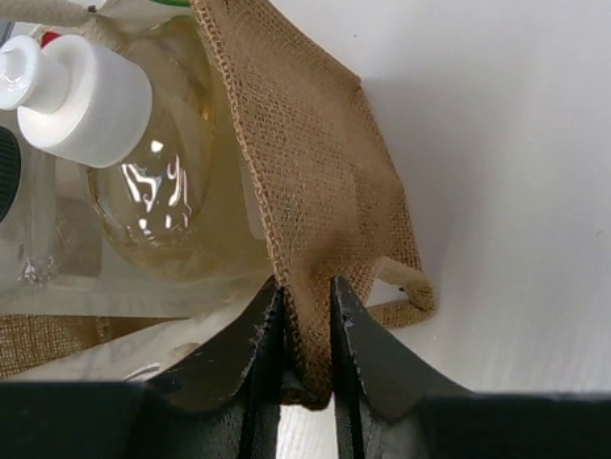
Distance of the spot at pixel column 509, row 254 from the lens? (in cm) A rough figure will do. The spot at pixel column 509, row 254 sits about 24 centimeters away.
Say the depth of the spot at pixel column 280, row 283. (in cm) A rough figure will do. 13 centimeters from the camera.
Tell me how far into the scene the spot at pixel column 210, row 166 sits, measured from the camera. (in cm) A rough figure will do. About 15 centimeters.
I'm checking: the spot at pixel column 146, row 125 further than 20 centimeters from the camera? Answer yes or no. No.
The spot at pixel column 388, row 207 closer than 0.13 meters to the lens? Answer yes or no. No.
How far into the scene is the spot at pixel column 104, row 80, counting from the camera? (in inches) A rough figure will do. Roughly 5 inches from the viewpoint.
